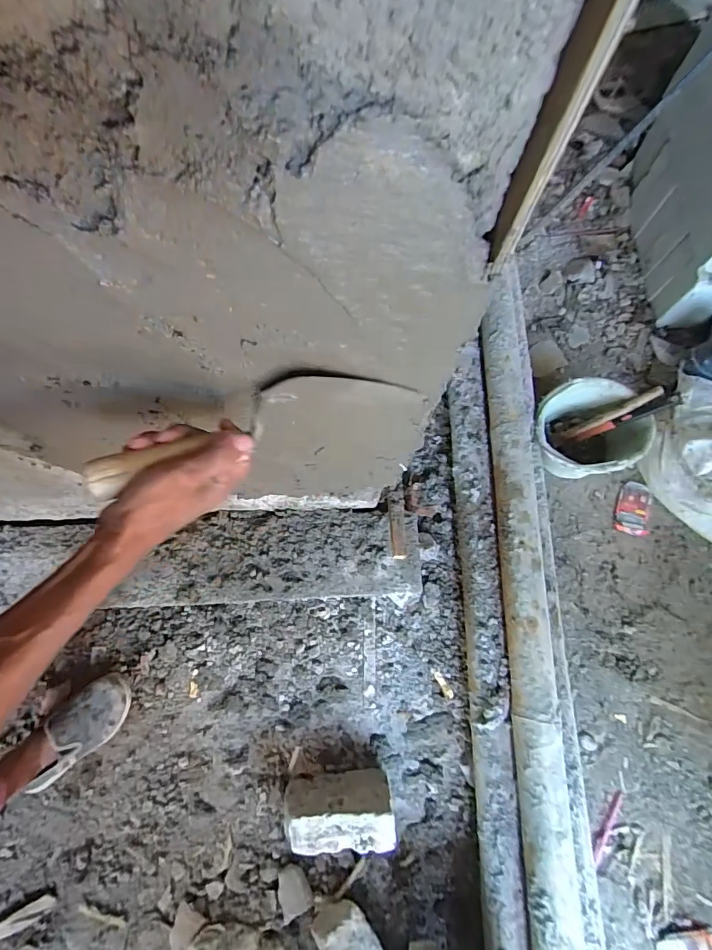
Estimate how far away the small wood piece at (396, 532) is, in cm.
75.6
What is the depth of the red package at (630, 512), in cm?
110.9
